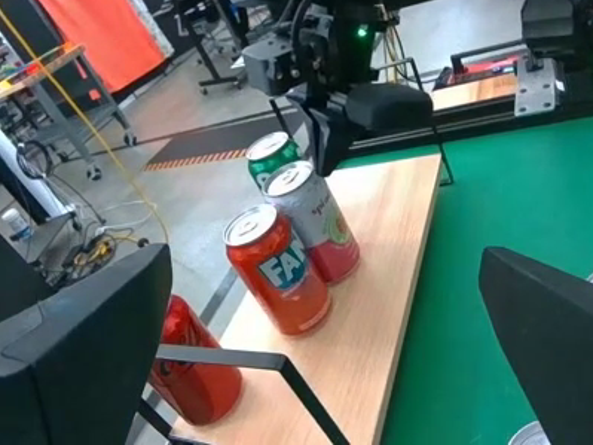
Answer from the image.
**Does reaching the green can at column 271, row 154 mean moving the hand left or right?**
left

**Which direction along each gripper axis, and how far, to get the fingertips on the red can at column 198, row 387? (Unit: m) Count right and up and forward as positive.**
-0.083, -0.245, 0.224

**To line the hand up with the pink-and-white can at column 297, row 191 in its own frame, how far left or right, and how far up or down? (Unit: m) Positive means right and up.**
0.002, -0.108

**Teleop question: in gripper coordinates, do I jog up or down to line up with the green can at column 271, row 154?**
down

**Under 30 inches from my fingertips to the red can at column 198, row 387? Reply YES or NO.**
YES

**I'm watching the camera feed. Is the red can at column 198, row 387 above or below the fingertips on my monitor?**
below

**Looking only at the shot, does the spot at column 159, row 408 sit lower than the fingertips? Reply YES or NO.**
YES

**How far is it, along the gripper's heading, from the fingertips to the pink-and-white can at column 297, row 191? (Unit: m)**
0.326

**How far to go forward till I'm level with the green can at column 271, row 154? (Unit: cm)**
42.2

